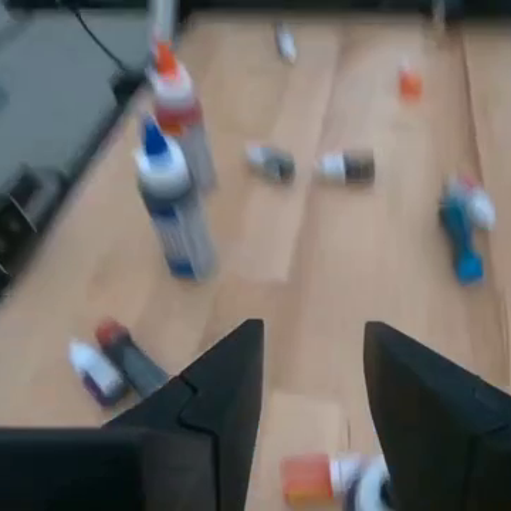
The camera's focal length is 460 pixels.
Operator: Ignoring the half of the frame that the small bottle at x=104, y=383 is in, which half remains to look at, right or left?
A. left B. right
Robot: B
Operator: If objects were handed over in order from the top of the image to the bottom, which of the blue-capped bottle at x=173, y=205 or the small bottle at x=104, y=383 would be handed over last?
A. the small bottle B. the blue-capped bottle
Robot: A
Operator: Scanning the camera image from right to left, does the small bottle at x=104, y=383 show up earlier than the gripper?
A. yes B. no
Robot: B
